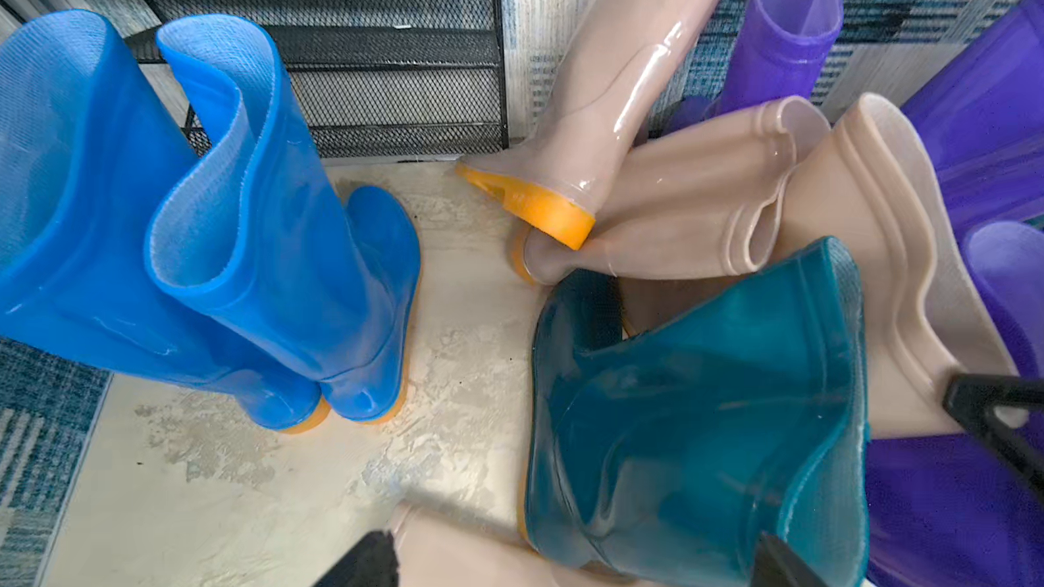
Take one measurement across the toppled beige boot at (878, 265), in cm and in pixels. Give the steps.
Physical size ≈ 15.2 cm
Opposite edges: (819, 144), (959, 431)
Size in the image = √((959 - 819)² + (431 - 144)²) = 319 px
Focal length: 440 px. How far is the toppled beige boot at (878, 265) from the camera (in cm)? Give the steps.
Distance = focal length · physical size / size in the image = 440 · 15.2 / 319 = 21.0 cm
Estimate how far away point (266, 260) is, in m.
0.185
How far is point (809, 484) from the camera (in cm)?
17.3
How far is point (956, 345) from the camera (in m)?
0.182
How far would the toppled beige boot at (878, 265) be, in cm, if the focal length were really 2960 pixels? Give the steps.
Distance = focal length · physical size / size in the image = 2960 · 15.2 / 319 = 141.0 cm
